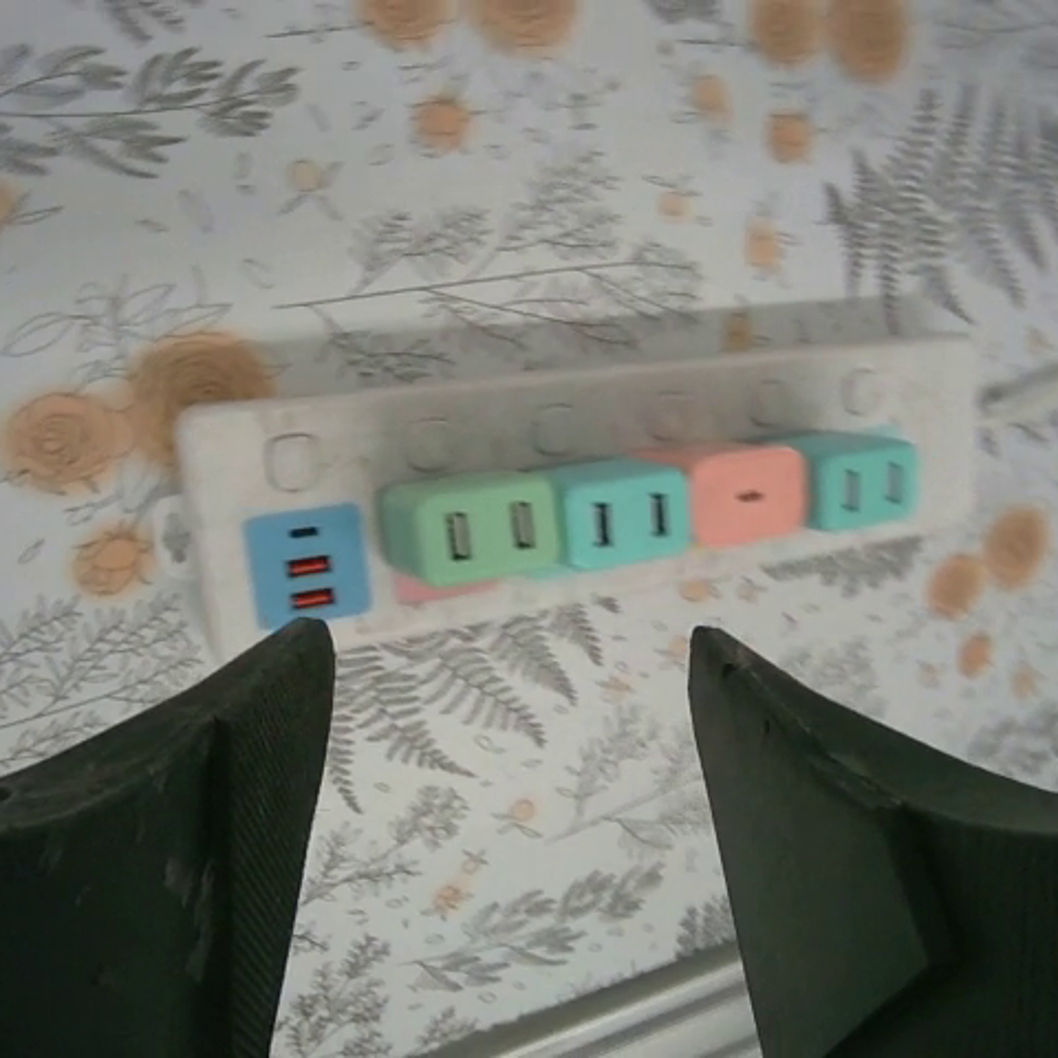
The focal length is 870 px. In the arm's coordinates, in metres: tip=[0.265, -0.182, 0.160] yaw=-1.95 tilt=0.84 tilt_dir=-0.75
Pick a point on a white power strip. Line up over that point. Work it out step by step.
White power strip: pixel (532, 419)
Where the gripper would land: (361, 555)
Offset right in the image ≈ 0.055 m
Offset up in the image ≈ 0.041 m
Image right, in the arm's axes = (cos(yaw), sin(yaw)) = (cos(-1.95), sin(-1.95)) = (-0.370, -0.929)
Image up, in the arm's axes = (-sin(yaw), cos(yaw)) = (0.929, -0.370)
Move = offset right × image right + offset up × image up = 0.055 × (-0.370, -0.929) + 0.041 × (0.929, -0.370) = (0.018, -0.066) m
New position = tip + move = (0.265, -0.182) + (0.018, -0.066) = (0.283, -0.248) m
Distance to move = √(0.018² + (-0.066)²) = 0.068 m
Already lined up (within 0.02 m)? 0.068 ≥ 0.02, so no
